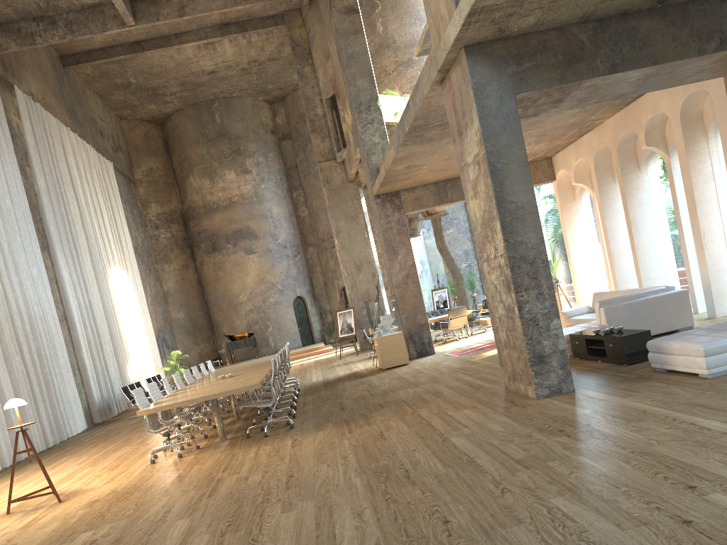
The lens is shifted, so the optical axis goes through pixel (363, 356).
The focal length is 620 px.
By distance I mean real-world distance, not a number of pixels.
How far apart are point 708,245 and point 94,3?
13.6m

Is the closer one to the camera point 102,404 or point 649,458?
point 649,458

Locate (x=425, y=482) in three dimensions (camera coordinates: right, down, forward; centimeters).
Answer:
(47, 96, 476)

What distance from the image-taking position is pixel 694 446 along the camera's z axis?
421 centimetres

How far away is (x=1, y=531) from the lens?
21.0ft

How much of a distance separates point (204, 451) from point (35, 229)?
982 cm

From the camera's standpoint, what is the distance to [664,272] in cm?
1194

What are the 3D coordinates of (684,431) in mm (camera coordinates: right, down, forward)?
(2354, 546, 4582)

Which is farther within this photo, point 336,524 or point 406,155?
point 406,155

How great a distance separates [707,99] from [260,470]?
8736 millimetres

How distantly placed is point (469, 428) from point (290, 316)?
72.7ft

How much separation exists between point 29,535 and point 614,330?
7287mm

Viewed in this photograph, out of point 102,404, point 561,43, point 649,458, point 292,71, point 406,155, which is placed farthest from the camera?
point 292,71

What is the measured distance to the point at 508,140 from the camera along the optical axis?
6.66 meters

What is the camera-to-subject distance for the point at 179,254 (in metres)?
27.9

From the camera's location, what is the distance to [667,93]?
9873 mm

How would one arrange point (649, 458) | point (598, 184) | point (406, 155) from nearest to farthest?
point (649, 458) → point (406, 155) → point (598, 184)

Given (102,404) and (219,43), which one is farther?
(219,43)

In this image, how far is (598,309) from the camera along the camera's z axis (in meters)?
9.41

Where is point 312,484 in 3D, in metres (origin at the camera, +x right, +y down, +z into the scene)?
(-0.45, 1.12, 5.47)

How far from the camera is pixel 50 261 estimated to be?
15466mm

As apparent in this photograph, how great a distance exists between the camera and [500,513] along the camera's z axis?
3798 millimetres

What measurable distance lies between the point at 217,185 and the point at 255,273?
410 cm
